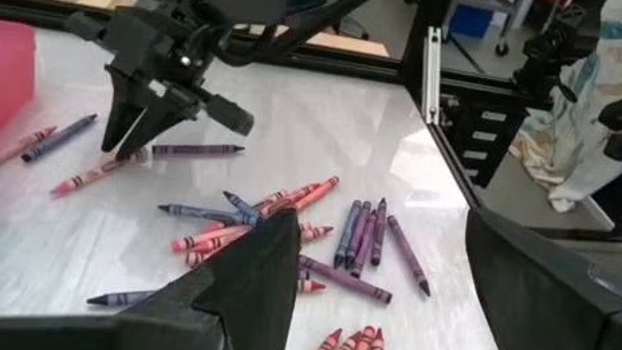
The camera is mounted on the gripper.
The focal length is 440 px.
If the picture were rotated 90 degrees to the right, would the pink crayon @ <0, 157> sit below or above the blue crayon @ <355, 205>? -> above
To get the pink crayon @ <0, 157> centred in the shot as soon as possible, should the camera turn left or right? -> left
